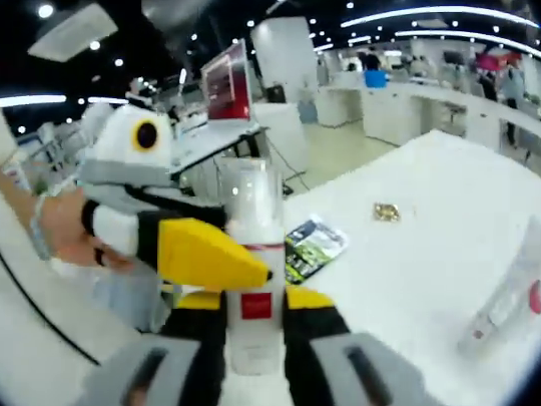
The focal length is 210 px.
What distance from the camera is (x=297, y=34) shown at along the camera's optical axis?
11.438 ft

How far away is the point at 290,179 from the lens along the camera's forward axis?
2.219 m

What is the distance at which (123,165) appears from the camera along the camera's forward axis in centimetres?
13.0

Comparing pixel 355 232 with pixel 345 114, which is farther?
pixel 345 114

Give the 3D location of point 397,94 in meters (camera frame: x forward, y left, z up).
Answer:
(1.936, -1.553, 1.264)

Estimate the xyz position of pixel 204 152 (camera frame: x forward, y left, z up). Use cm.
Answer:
(47.7, 15.7, 12.0)

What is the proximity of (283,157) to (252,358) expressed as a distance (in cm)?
206.8

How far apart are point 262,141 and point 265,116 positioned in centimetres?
25.6

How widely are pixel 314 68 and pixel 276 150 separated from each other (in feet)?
10.280

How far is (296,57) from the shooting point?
12.250 feet

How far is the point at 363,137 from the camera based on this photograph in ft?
9.165

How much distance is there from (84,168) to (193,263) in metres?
0.132

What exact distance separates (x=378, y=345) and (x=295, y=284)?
0.290 metres

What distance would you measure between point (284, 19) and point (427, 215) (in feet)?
16.143

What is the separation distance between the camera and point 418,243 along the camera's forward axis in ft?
1.070

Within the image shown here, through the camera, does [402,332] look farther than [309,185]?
No

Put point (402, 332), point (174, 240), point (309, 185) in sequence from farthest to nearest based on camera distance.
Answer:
point (309, 185) → point (402, 332) → point (174, 240)

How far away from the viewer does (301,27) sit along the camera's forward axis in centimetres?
342.0

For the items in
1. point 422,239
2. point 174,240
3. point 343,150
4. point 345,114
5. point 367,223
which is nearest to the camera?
point 174,240

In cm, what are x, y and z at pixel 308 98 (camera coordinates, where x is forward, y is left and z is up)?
(396.5, -81.8, 216.5)

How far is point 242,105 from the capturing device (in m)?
0.521

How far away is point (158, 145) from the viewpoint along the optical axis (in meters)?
0.154

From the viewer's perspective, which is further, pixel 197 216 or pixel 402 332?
pixel 402 332
